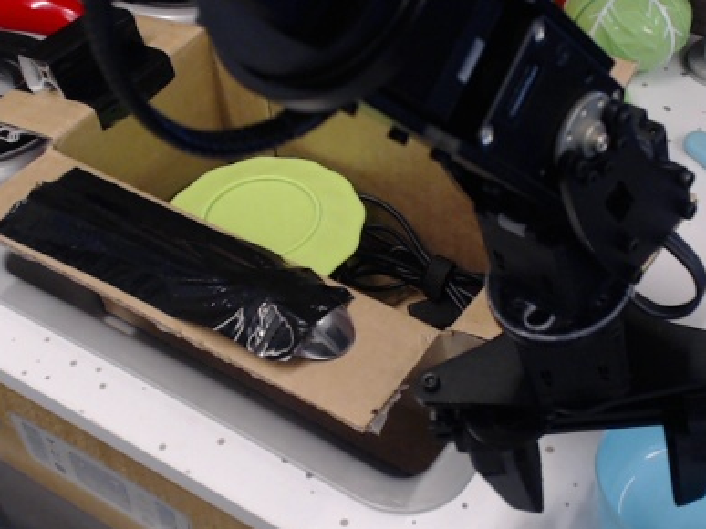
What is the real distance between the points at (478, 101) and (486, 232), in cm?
6.9
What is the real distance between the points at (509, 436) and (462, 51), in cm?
16.6
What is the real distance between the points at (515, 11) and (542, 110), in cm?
2.0
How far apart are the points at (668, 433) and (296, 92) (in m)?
0.20
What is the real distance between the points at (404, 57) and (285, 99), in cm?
2.2
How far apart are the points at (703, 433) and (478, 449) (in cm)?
6.8
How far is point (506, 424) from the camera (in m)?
0.35
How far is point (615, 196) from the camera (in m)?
0.27
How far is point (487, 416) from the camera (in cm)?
34.4
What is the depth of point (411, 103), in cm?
20.3
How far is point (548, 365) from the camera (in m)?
0.31
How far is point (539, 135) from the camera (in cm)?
22.7
